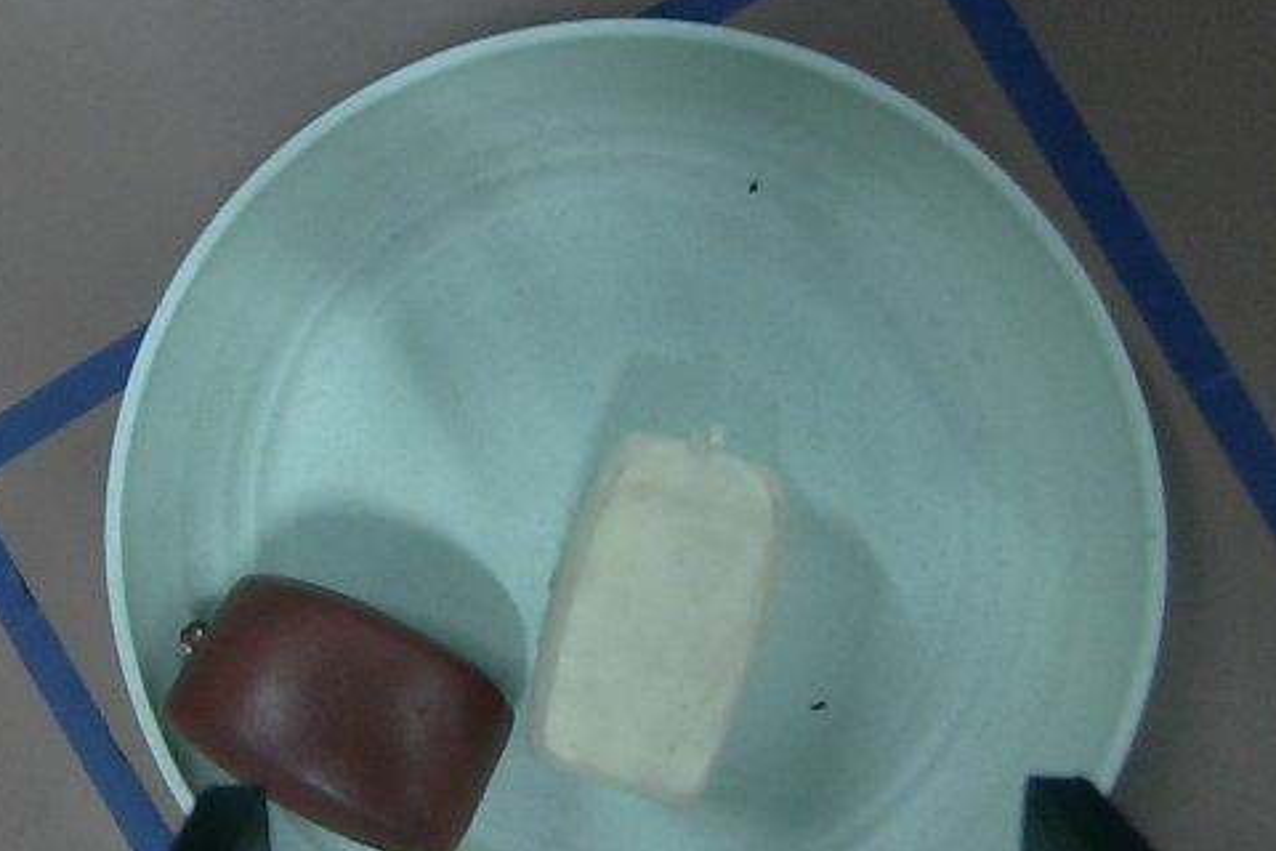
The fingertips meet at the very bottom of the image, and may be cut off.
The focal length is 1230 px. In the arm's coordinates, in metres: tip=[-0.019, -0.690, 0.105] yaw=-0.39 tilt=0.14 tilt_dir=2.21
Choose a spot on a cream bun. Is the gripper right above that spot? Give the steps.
Cream bun: at (657, 618)
Where the gripper would land: (649, 690)
Offset right in the picture ≈ 0.001 m
Offset up in the picture ≈ 0.012 m
Picture right, in the arm's axes = (cos(yaw), sin(yaw)) = (cos(-0.39), sin(-0.39)) = (0.925, -0.380)
Picture up, in the arm's axes = (-sin(yaw), cos(yaw)) = (0.380, 0.925)
Move = offset right × picture right + offset up × picture up = 0.001 × (0.925, -0.380) + 0.012 × (0.380, 0.925) = (0.005, 0.011) m
Target = tip + move = (-0.019, -0.690) + (0.005, 0.011) = (-0.014, -0.679) m
Distance to move = √(0.005² + 0.011²) = 0.012 m
Lined up (within 0.02 m)? 0.012 < 0.02, so yes
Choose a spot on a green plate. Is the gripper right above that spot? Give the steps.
Green plate: at (958, 312)
Where the gripper would land: (649, 690)
Offset right in the picture ≈ 0.059 m
Offset up in the picture ≈ 0.064 m
Picture right, in the arm's axes = (cos(yaw), sin(yaw)) = (cos(-0.39), sin(-0.39)) = (0.925, -0.380)
Picture up, in the arm's axes = (-sin(yaw), cos(yaw)) = (0.380, 0.925)
Move = offset right × picture right + offset up × picture up = 0.059 × (0.925, -0.380) + 0.064 × (0.380, 0.925) = (0.079, 0.037) m
Target = tip + move = (-0.019, -0.690) + (0.079, 0.037) = (0.060, -0.653) m
Distance to move = √(0.079² + 0.037²) = 0.087 m
Lined up (within 0.02 m)? 0.087 ≥ 0.02, so no
